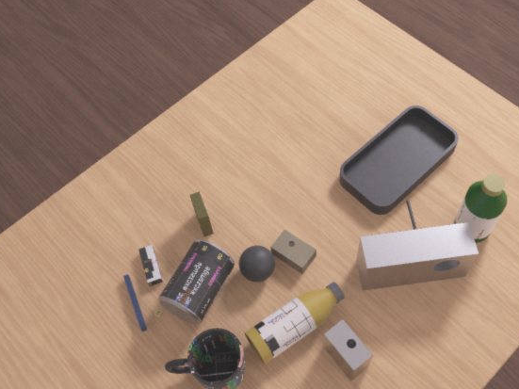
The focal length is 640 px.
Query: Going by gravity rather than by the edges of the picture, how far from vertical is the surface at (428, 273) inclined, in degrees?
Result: 0
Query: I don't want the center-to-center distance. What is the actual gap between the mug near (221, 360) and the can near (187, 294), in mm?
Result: 29
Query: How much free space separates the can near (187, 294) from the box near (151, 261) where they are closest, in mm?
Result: 27
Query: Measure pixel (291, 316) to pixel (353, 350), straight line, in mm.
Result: 101
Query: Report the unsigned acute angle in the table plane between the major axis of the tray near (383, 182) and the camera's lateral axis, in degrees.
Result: 42
